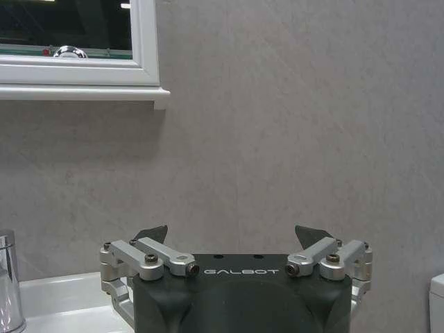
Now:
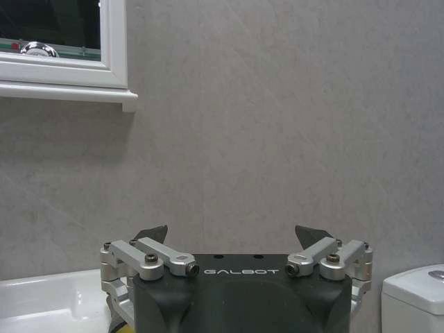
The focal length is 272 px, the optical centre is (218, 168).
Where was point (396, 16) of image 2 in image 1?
out of view
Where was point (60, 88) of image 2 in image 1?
[94, 89]
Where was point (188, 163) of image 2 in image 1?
[220, 159]
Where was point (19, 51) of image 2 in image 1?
[51, 56]
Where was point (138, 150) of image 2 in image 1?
[170, 147]
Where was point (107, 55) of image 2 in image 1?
[139, 53]
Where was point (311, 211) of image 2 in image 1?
[350, 206]
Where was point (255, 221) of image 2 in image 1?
[291, 217]
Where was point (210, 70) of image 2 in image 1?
[240, 62]
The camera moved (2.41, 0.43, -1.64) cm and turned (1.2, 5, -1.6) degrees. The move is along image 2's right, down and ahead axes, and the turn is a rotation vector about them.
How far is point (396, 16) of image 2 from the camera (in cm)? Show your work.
In image 1: out of view, so can't triangulate
Estimated depth ≈ 94.0 cm
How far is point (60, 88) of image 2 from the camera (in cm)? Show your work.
In image 1: (94, 89)
Lens distortion: small
Corrected for the turn = (94, 89) rotated by (-1.2, -5, 1.6) degrees = (67, 88)
Parallax in x = 67 - 60 = 7 px, too small to triangulate
Estimated depth ≈ 50.1 cm
